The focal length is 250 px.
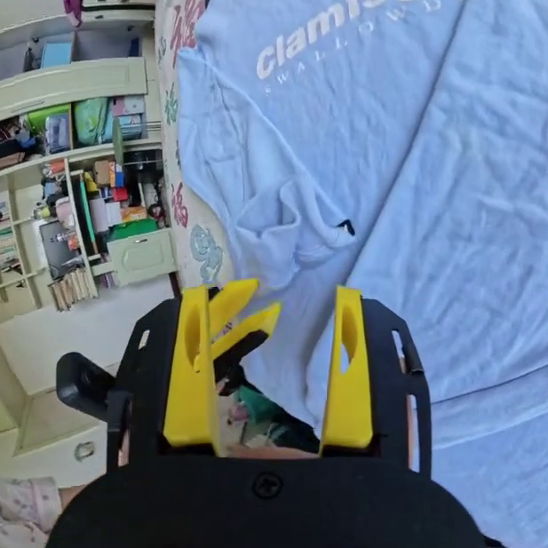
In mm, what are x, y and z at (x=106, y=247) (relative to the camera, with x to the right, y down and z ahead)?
(-1864, -327, 2421)

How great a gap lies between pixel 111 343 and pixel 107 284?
931 millimetres

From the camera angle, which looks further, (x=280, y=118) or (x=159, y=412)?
(x=280, y=118)

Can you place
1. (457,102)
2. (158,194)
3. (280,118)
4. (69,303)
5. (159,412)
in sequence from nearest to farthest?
(159,412) → (457,102) → (280,118) → (69,303) → (158,194)

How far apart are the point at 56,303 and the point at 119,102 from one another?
2.276 metres

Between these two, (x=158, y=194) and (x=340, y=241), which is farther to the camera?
(x=158, y=194)

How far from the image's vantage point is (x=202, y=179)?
516 millimetres

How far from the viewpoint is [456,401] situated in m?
0.169

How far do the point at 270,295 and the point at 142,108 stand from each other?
9.514ft

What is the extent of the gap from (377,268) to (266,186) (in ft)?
0.611

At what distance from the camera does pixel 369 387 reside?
69 millimetres

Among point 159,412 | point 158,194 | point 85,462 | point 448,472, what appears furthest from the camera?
point 158,194

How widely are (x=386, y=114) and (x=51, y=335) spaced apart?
12.303 ft

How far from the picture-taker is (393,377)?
7.1cm

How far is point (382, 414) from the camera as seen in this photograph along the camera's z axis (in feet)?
0.201

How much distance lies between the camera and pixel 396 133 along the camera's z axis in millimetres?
173

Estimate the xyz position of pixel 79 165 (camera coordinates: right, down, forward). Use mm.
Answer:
(-1989, -1160, 1996)

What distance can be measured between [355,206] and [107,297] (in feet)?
11.105

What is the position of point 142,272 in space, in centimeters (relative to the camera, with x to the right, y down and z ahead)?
(-145.5, -3.9, 255.4)

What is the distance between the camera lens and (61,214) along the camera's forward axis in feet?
6.402

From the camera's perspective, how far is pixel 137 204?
8.915 feet

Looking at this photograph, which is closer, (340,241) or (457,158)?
(457,158)

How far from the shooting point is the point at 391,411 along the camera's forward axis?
0.062 metres
